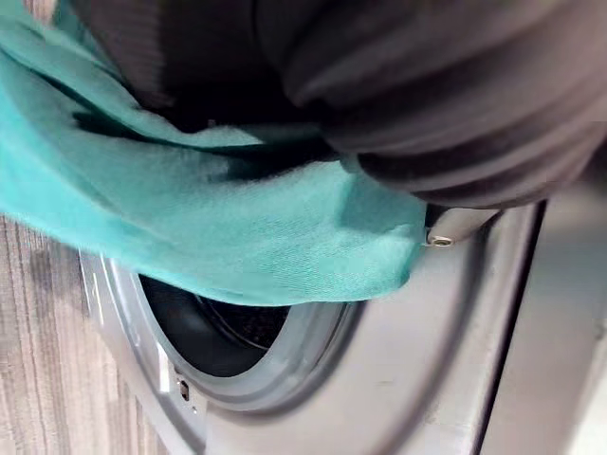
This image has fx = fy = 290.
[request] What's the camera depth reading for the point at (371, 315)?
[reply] ~4.6 in
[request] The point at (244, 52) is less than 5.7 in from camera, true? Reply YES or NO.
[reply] YES
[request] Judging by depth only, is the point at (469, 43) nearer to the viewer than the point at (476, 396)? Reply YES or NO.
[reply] YES
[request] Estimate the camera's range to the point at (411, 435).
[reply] ~4.1 in
